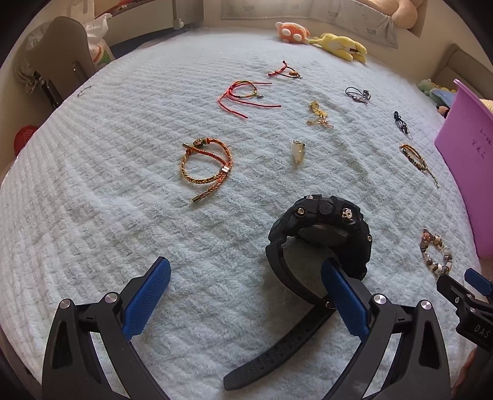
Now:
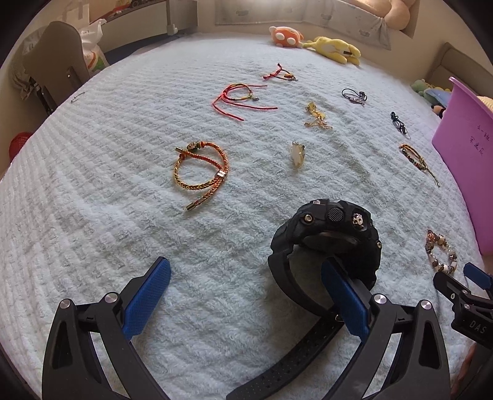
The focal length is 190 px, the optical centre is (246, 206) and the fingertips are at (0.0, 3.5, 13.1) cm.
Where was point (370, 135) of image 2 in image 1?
[371, 135]
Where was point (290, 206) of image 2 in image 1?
[289, 201]
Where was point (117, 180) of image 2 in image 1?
[126, 174]
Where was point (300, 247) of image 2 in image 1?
[296, 238]
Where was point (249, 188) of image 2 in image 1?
[251, 183]
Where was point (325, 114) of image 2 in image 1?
[327, 112]
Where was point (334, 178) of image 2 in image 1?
[332, 176]
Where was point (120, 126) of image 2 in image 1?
[128, 121]
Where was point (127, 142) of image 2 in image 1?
[135, 137]
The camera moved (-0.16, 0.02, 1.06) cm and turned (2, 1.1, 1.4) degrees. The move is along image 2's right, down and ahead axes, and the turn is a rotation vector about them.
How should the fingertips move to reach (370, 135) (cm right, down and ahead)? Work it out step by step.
Same point in image 1: (371, 135)
Lens distortion: too large to triangulate
Depth ≈ 20.6 cm
Right of the camera ≈ 17.0 cm
Down from the camera ≈ -9.6 cm
From the fingertips = (right, down, depth) - fingertips = (17.0, -9.6, 20.6) - (0.0, 3.5, 13.1) = (17.0, -13.1, 7.5) cm
Between the fingers? no
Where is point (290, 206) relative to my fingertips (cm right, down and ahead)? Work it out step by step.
Same point in image 1: (289, 201)
Lens distortion: small
Corrected for the turn = (289, 201) rotated by (-2, -1.1, -1.4) degrees = (285, 207)
Shift in x = 285 - 290 = -5 px, too small to triangulate
Depth ≈ 13.9 cm
Right of the camera = (x - centre x) × depth / focal length = (290 - 246) × 13.9 / 190 = 3.2 cm
Down from the camera = (y - centre y) × depth / focal length = (206 - 206) × 13.9 / 190 = 0.0 cm
From the fingertips = (right, down, depth) - fingertips = (3.2, 0.0, 13.9) - (0.0, 3.5, 13.1) = (3.2, -3.5, 0.8) cm
Between the fingers? no
